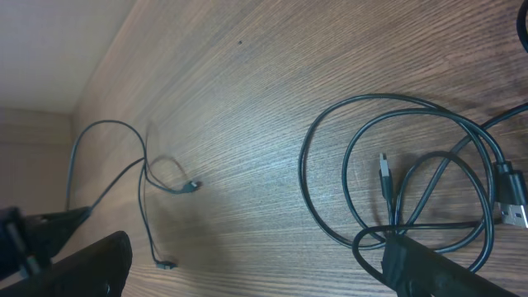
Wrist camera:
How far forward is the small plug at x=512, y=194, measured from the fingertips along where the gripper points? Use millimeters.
44 millimeters or so.
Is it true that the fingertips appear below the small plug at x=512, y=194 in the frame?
Yes.
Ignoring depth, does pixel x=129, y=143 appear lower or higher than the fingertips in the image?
Pixel x=129, y=143 is higher in the image.
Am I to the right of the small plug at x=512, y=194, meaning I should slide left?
No.
